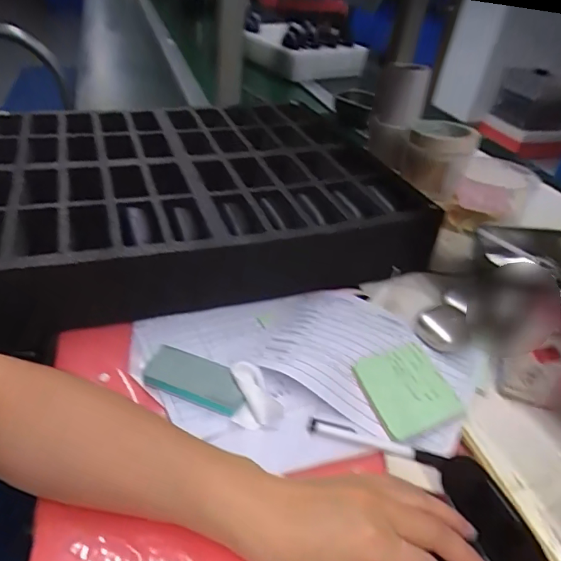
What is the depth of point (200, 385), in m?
0.41
